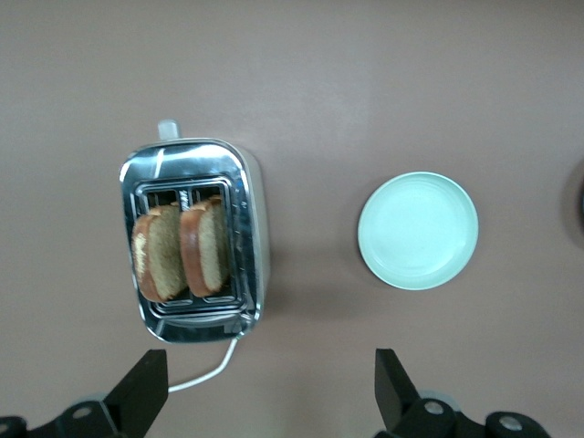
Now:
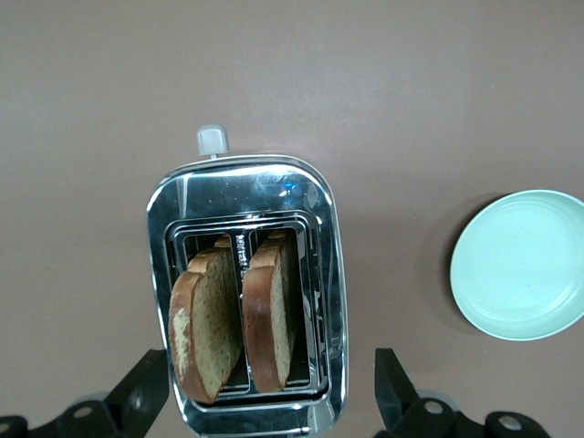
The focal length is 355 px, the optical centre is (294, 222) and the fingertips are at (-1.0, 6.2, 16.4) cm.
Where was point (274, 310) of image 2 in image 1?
[203, 238]
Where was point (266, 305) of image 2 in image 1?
[196, 232]
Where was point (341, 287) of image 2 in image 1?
[253, 228]
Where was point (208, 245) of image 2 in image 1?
[166, 202]
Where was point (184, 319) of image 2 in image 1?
[142, 240]
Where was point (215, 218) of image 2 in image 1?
[167, 179]
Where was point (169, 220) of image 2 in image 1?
[135, 180]
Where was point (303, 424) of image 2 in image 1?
[230, 327]
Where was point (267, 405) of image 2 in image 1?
[204, 313]
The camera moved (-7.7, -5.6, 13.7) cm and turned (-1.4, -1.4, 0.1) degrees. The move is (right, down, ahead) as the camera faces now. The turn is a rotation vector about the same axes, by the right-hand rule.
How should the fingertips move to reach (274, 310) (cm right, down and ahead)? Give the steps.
Same point in image 1: (203, 238)
Lens distortion: small
Corrected for the turn = (203, 238) rotated by (1.4, 1.4, -0.1) degrees = (212, 229)
Parallax in y = 229 - 310 = -81 px
Pixels from centre = 229 - 222 = 7 px
Depth = (focal length * move down - pixels from centre * move ahead) / parallax = (355 * (-5.6) - 7 * 13.7) / (-81) = (-1988 - 95.9) / (-81) = -2083.9 / (-81) = 25.7 cm
Right of the camera = (x - centre x) * depth / focal length = (274 - 294) * 25.7 / 355 = -1.4 cm
Down from the camera = (y - centre y) * depth / focal length = (310 - 222) * 25.7 / 355 = 6.4 cm
Offset = (right, down, depth) - fingertips = (-1.4, 6.4, 25.7) - (-1.0, 6.2, 16.4) = (-0.4, 0.2, 9.3) cm
Between the fingers? no
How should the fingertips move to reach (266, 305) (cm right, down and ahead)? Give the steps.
Same point in image 1: (196, 232)
Lens distortion: small
Corrected for the turn = (196, 232) rotated by (1.4, 1.4, -0.1) degrees = (205, 223)
Parallax in y = 223 - 305 = -82 px
Pixels from centre = 223 - 222 = 1 px
Depth = (focal length * move down - pixels from centre * move ahead) / parallax = (355 * (-5.6) - 1 * 13.7) / (-82) = (-1988 - 13.7) / (-82) = -2001.7 / (-82) = 24.4 cm
Right of the camera = (x - centre x) * depth / focal length = (266 - 294) * 24.4 / 355 = -1.9 cm
Down from the camera = (y - centre y) * depth / focal length = (305 - 222) * 24.4 / 355 = 5.7 cm
Offset = (right, down, depth) - fingertips = (-1.9, 5.7, 24.4) - (-1.0, 6.2, 16.4) = (-0.9, -0.5, 8.0) cm
Between the fingers? no
